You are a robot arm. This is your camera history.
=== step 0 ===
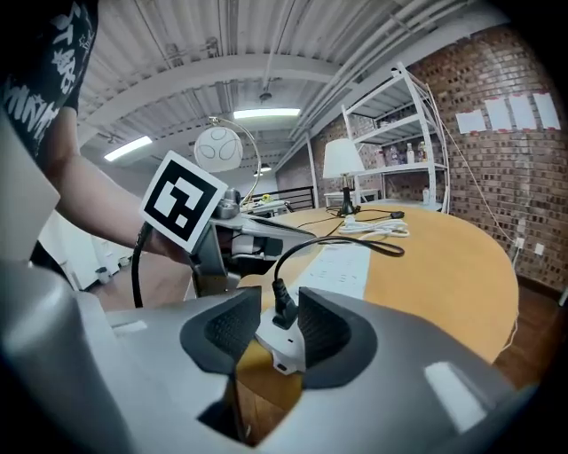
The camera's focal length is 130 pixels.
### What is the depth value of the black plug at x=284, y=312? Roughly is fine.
0.11 metres

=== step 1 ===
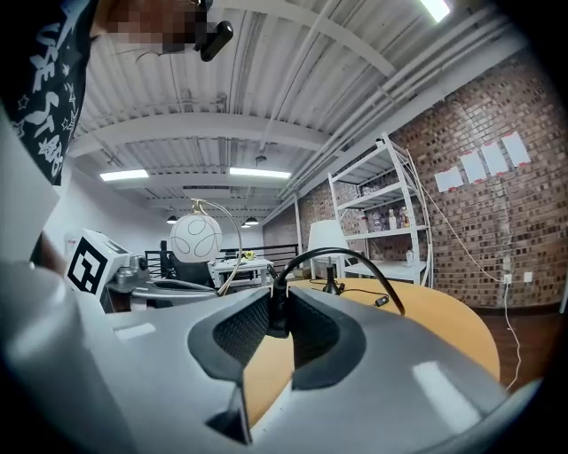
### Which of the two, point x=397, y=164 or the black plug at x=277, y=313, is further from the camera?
Point x=397, y=164

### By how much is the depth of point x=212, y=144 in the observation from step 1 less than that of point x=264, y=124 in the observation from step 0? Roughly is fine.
0.67 metres

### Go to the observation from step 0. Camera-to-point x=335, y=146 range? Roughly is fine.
0.52 metres

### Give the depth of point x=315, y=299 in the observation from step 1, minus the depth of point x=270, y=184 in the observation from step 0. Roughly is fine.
-4.68 metres

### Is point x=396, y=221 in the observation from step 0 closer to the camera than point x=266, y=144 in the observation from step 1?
Yes

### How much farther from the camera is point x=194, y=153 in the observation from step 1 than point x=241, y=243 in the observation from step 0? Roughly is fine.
1.89 metres

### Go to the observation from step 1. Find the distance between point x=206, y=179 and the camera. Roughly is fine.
2.75 metres

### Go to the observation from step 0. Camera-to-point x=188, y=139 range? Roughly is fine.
2.33 metres

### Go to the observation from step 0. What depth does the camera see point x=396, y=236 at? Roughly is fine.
0.29 metres

